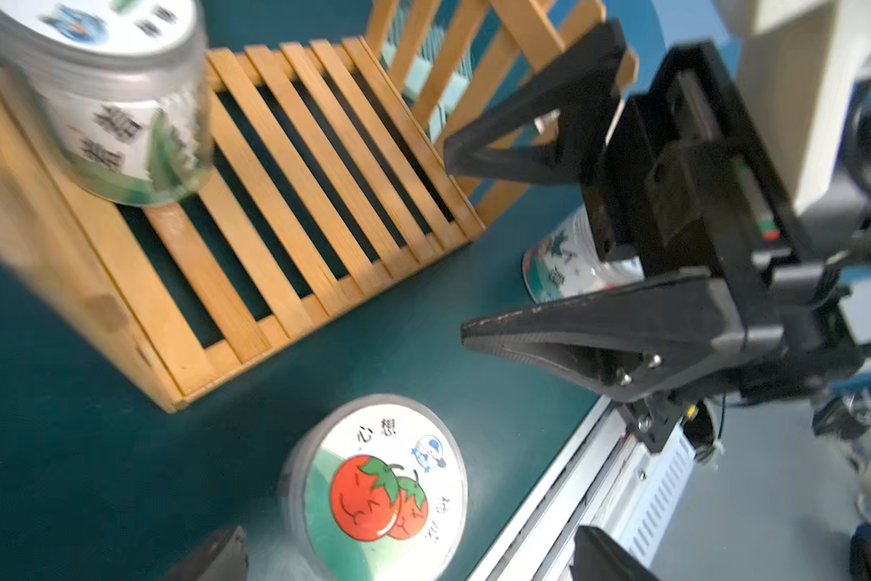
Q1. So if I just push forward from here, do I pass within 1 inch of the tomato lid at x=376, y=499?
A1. nope

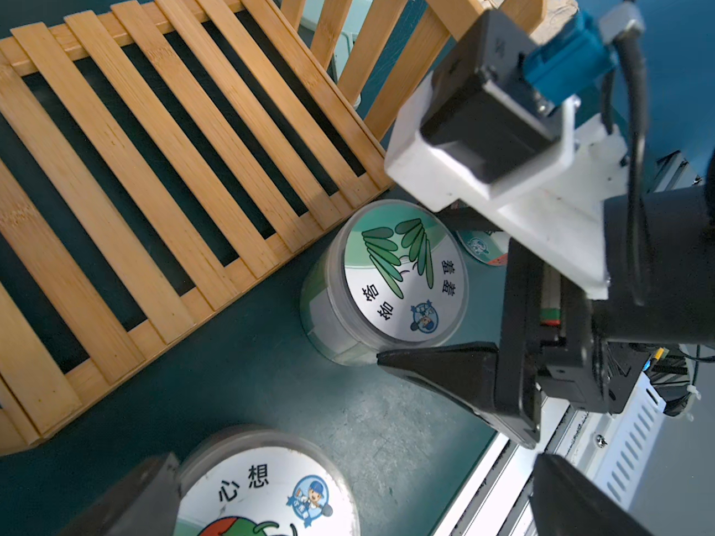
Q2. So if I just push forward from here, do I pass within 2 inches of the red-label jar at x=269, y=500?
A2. nope

